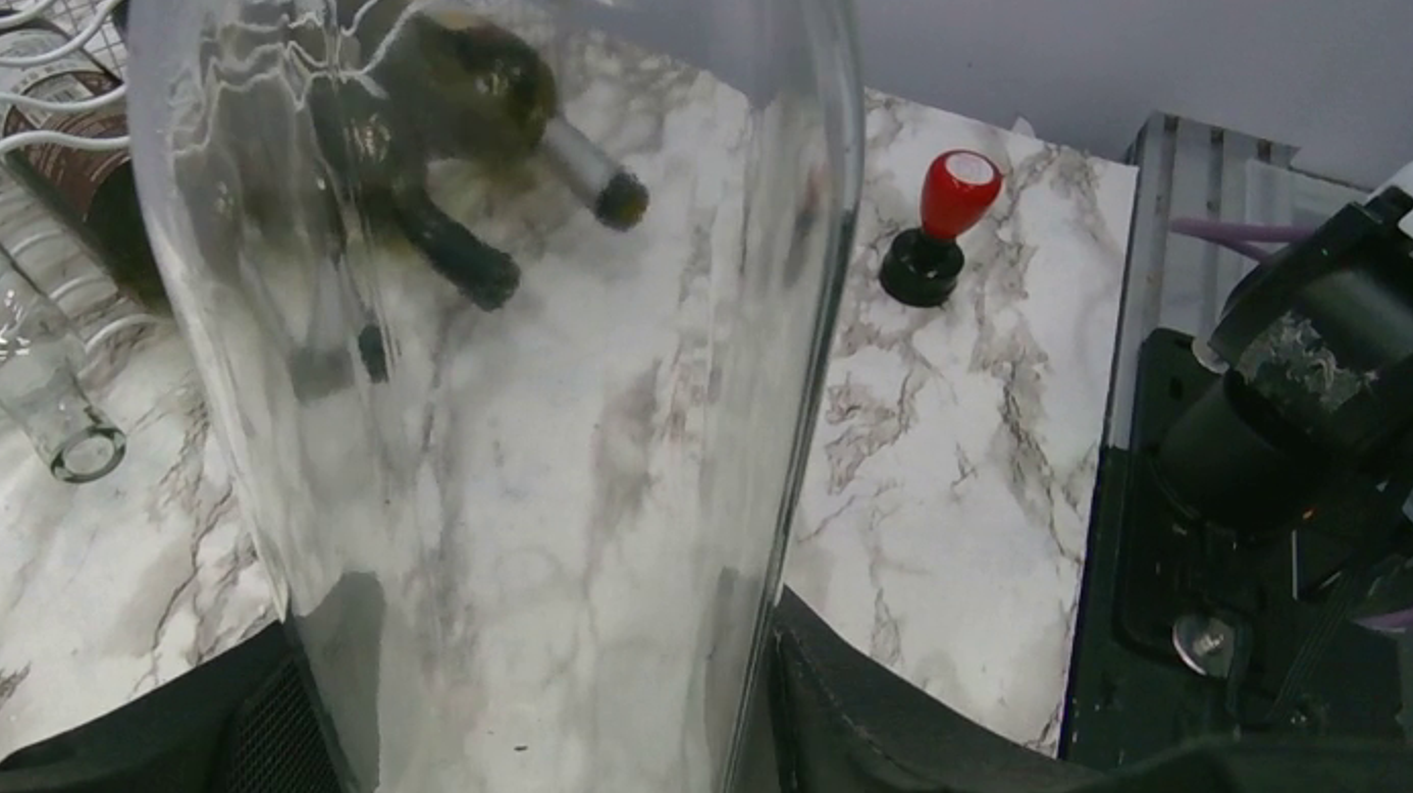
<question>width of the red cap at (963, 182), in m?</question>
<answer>Around 0.033 m, I'd say.</answer>
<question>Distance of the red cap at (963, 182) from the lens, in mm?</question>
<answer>It's roughly 420 mm from the lens.</answer>
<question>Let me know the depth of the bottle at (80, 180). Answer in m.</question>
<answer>That's 0.384 m.</answer>
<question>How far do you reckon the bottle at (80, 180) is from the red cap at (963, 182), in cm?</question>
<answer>They're about 40.4 cm apart.</answer>
